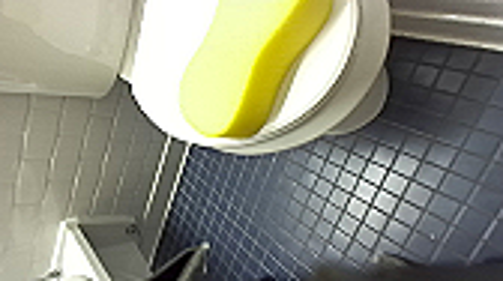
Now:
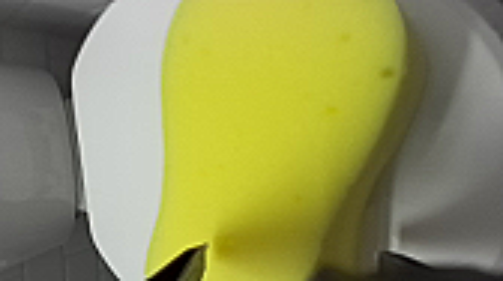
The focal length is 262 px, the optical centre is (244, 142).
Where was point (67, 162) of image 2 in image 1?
[120, 36]
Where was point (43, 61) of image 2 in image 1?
out of view
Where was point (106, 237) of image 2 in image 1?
[133, 91]
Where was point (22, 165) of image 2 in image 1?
[93, 25]
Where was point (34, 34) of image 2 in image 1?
out of view
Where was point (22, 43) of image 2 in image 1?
out of view
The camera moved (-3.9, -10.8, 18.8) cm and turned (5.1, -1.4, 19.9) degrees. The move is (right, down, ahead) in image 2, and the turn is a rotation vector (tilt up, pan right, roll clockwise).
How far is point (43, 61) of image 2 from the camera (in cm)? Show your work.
In image 1: out of view, so can't triangulate
Depth ≈ 57.6 cm
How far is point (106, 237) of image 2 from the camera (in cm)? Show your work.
In image 1: (133, 91)
Lens distortion: small
Corrected for the turn = (133, 91) rotated by (-5.1, 1.4, -19.9) degrees = (135, 154)
Disparity in y = 154 − 237 = -83 px
Pixels from centre = 154 − 142 = 12 px
Depth = (focal length × move down − pixels from centre × move ahead) ÷ disparity = (262 × (-10.8) − 12 × 18.8) ÷ (-83) = (-2829.6 − 225.6) ÷ (-83) = -3055.2 ÷ (-83) = 36.8 cm
